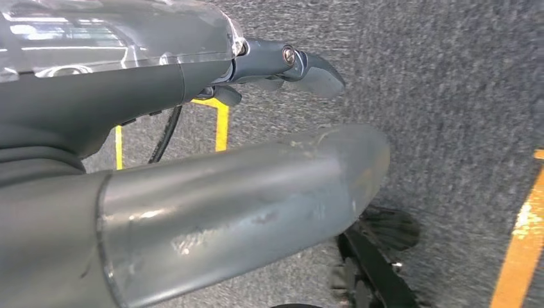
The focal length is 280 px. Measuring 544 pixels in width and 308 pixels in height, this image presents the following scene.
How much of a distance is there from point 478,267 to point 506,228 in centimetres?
8.9

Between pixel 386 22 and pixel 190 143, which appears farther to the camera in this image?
pixel 190 143

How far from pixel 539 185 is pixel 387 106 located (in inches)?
10.55

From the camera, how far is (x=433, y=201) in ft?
1.723

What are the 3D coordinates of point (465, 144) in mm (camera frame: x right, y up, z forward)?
(340, 21, 484)

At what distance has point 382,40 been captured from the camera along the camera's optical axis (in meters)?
0.527

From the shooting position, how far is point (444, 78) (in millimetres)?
484

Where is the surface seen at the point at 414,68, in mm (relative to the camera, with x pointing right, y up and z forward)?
(261, 161, 506)

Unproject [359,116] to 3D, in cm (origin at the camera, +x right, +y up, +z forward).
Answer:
(18.1, 8.2, 57.3)

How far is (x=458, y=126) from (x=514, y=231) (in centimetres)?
19.9

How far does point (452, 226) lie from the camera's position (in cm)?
51.4

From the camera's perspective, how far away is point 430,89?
0.499 metres

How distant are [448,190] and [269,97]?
42.7 cm

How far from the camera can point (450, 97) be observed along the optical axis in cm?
48.4

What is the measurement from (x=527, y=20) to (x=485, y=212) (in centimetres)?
31.0

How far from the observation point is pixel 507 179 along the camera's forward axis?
461 millimetres

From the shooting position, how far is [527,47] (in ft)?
1.382

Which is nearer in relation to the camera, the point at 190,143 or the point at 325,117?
the point at 325,117

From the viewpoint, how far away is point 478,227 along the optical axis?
0.493 m

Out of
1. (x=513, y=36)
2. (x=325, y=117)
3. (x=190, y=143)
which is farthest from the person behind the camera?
(x=190, y=143)

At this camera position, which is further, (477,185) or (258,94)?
(258,94)

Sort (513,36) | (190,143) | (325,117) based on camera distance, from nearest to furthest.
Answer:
(513,36) < (325,117) < (190,143)

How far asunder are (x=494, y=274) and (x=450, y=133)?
10.42 inches
